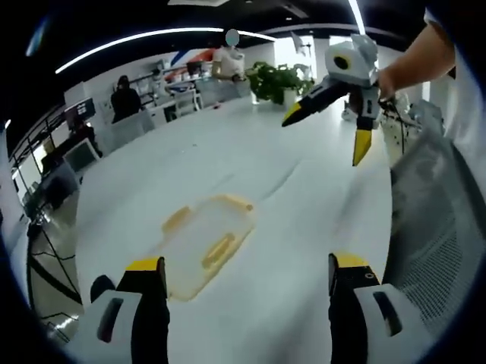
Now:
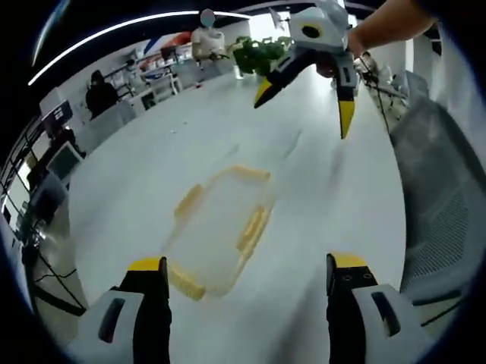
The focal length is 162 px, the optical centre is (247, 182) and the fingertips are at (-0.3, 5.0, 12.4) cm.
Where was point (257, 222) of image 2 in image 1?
[223, 248]
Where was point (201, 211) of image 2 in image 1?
[186, 229]
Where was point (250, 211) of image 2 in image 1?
[221, 237]
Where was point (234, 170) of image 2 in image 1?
[221, 198]
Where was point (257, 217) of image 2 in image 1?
[224, 244]
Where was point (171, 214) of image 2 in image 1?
[160, 228]
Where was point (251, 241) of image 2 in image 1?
[216, 263]
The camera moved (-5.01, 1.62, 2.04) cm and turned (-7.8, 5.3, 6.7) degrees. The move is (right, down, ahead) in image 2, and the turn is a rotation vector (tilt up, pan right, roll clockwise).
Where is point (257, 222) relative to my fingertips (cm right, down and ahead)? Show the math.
Match in image 1: (223, 248)
Lens distortion: small
With the camera's turn undone = (223, 248) rotated by (7.8, -5.3, -6.7) degrees = (215, 227)
Disparity in x = 215 - 257 = -42 px
Pixels from centre = 215 - 247 = -32 px
Depth = (focal length × move right - pixels from centre × move ahead) / disparity = (162 × (-5.01) - (-32) × 2.04) / (-42) = (-811.62 - (-65.28)) / (-42) = -746.34 / (-42) = 17.8 cm
Right of the camera = (x - centre x) × depth / focal length = (257 - 247) × 17.8 / 162 = 1.1 cm
Down from the camera = (y - centre y) × depth / focal length = (222 - 182) × 17.8 / 162 = 4.4 cm
Offset = (right, down, depth) - fingertips = (1.1, 4.4, 17.8) - (-0.3, 5.0, 12.4) = (1.4, -0.6, 5.4) cm
Would the fingertips close on that exact spot? no
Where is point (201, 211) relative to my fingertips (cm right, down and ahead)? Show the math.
Match in image 1: (186, 229)
Lens distortion: too large to triangulate
Depth by eye ≈ 22.8 cm
Right of the camera ≈ -6.7 cm
Down from the camera ≈ 4.2 cm
Offset = (right, down, depth) - fingertips = (-6.7, 4.2, 22.8) - (-0.3, 5.0, 12.4) = (-6.4, -0.8, 10.4) cm
Would the fingertips close on that exact spot? no
